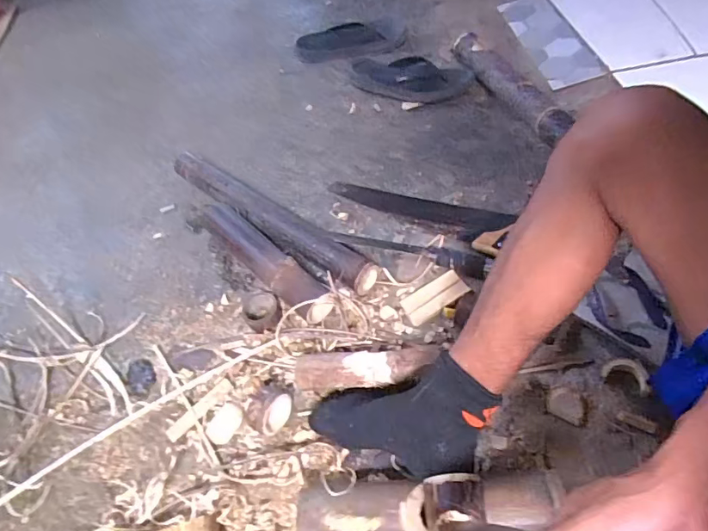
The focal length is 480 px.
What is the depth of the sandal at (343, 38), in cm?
123.0
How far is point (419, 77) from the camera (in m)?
1.083
